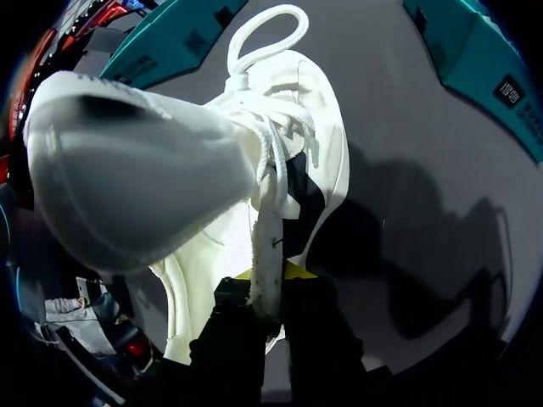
Q: distance camera the point at x=148, y=68
A: 23.7 cm
Q: Check whether the distance from the camera to the point at x=348, y=69 exceeds 40 cm.
A: no
Q: Need depth of the point at x=361, y=173 from the camera.
A: 15.7 cm
Q: Tell which is farther away: the point at x=377, y=145 or the point at x=157, y=280.
A: the point at x=157, y=280
Q: Measure the straight-line distance from the point at x=420, y=221 to the point at x=377, y=145.
A: 8.8 cm
Q: Give the depth of the point at x=420, y=221 relative to the camera.
A: 13.3 cm
